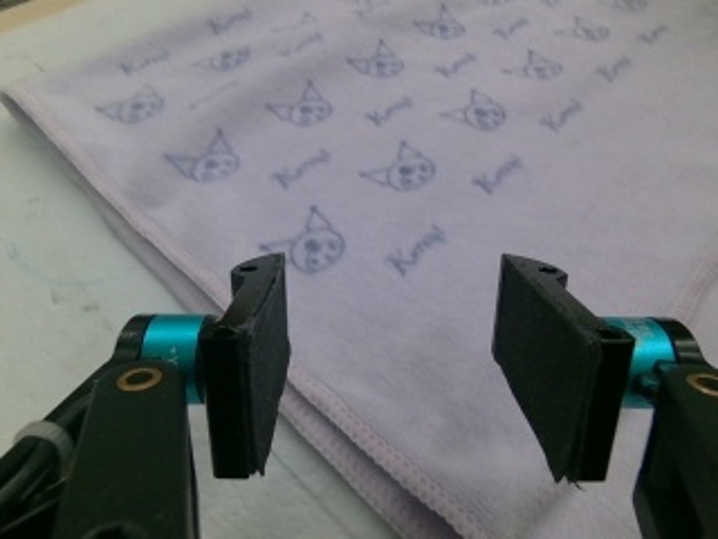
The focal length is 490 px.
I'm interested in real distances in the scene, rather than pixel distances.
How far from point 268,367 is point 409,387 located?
77 millimetres

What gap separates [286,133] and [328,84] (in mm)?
45

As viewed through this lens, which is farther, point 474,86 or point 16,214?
point 474,86

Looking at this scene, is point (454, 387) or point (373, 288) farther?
point (373, 288)

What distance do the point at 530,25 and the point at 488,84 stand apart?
0.240ft

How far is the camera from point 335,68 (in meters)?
0.260

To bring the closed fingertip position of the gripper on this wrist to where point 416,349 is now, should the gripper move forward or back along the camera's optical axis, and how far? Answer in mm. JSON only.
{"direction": "forward", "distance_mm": 46}

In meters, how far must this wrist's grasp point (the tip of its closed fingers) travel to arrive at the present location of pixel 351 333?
0.052

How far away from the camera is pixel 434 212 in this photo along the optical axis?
197mm

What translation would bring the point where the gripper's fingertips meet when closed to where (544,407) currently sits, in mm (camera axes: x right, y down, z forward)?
(25, 16, -30)

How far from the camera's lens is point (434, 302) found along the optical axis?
0.562ft

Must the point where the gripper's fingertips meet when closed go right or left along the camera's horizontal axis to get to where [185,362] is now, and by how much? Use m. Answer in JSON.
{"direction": "left", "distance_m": 0.034}

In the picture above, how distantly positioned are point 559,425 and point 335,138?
17.4cm

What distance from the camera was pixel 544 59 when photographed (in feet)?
0.885

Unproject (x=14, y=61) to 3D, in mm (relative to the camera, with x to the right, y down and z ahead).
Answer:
(-188, -113, 259)

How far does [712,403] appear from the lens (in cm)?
6.5

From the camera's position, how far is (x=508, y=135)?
8.99 inches

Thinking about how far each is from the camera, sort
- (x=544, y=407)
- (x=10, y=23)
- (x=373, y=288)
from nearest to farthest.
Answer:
(x=544, y=407) < (x=373, y=288) < (x=10, y=23)

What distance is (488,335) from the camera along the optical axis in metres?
0.164

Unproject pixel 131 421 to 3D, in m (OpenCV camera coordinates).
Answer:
(-0.028, 0.019, 0.059)

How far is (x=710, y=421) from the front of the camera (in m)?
0.062

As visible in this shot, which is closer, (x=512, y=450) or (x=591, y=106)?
(x=512, y=450)

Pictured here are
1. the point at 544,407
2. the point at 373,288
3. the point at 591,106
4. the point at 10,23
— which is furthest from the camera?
the point at 10,23

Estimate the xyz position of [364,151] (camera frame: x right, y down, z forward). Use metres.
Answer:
(0.002, -0.053, 0.219)

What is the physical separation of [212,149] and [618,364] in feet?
0.630

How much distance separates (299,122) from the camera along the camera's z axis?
23.1 cm

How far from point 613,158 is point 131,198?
0.689ft
